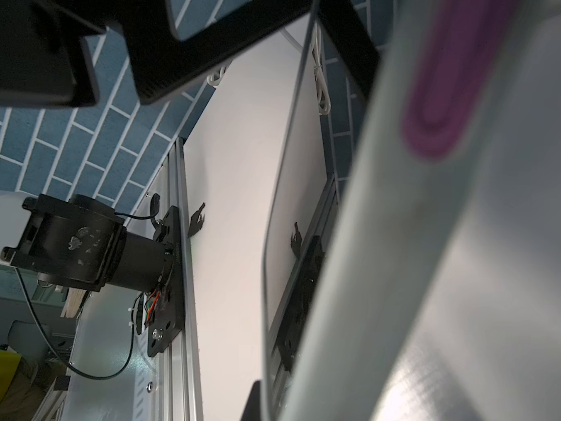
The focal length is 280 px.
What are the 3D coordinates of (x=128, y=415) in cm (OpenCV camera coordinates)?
(-17.6, 22.2, 30.2)

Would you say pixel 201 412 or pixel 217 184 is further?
pixel 217 184

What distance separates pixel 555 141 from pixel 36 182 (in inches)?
28.67

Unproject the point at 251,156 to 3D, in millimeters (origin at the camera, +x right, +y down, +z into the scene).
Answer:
(-32, -53, 307)

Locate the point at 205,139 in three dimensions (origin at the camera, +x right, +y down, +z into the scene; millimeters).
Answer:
(-117, -101, 437)

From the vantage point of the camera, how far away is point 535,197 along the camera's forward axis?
0.374 feet

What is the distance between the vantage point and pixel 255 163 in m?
0.29

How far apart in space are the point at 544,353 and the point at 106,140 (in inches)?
24.85

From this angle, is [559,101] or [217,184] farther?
[217,184]

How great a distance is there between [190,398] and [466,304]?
22.5 cm

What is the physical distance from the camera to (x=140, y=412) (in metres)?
0.28

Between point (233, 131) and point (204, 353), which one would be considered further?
point (233, 131)

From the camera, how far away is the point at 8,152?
49.8cm

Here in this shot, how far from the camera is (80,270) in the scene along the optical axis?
0.879ft

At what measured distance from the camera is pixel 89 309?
25.69 inches

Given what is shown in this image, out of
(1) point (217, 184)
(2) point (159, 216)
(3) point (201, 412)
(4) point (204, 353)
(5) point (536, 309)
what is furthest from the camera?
(2) point (159, 216)

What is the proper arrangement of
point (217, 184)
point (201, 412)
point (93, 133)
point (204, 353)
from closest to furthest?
point (201, 412), point (204, 353), point (217, 184), point (93, 133)

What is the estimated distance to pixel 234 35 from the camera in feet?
0.28

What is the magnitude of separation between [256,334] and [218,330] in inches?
2.09

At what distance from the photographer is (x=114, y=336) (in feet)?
1.43

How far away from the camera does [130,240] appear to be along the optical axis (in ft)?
1.04

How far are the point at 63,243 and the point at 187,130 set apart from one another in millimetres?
349

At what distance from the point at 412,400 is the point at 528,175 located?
0.323 feet
